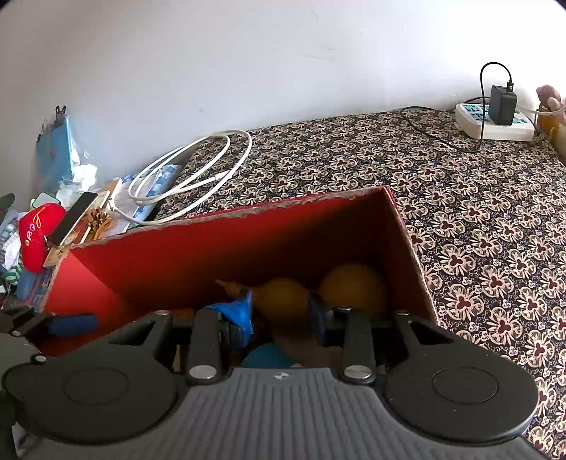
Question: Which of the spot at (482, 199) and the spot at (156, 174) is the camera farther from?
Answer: spot at (156, 174)

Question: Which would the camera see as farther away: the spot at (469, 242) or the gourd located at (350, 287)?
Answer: spot at (469, 242)

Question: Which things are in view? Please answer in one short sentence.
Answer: In view are a black gripper, an open red box holding rounded brown objects and blue items, a floral-patterned surface, a white cable, a power strip with a black adapter, and assorted items at the left.

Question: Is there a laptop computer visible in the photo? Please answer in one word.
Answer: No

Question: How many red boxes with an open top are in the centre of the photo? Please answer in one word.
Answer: One

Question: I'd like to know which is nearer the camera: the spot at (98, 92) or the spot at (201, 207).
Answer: spot at (201, 207)

